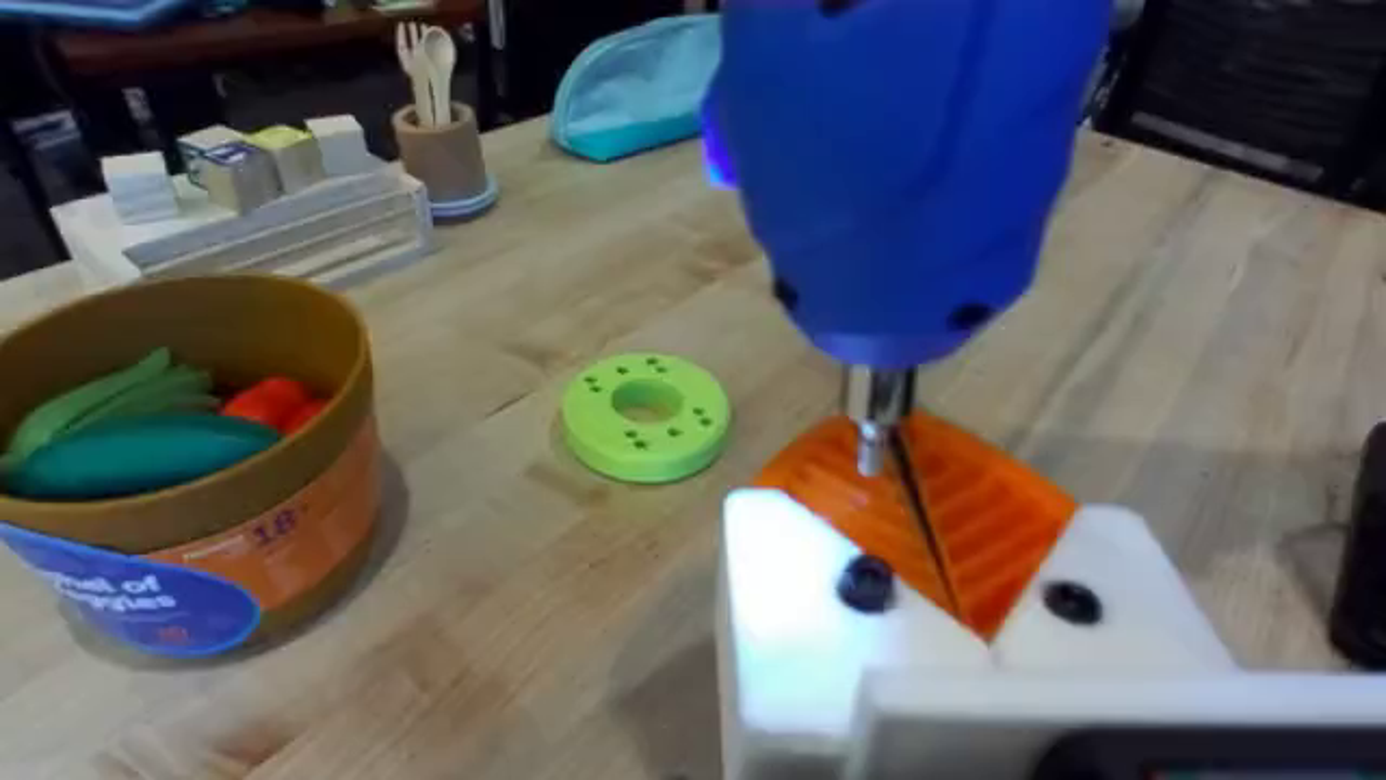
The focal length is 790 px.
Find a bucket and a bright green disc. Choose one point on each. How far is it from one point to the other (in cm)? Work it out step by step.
Bucket: pixel (204, 564), depth: about 26.4 cm
Bright green disc: pixel (646, 410), depth: about 43.1 cm
Gap in the image plane: about 14.7 cm
Depth gap = 43.1 - 26.4 = 16.7 cm
Total distance = sqrt(gap in the image plane^2 + depth gap^2) = sqrt(14.7^2 + 16.7^2) = 22.2 cm
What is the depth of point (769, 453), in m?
0.42
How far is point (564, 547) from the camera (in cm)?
36.0
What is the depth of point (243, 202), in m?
0.47
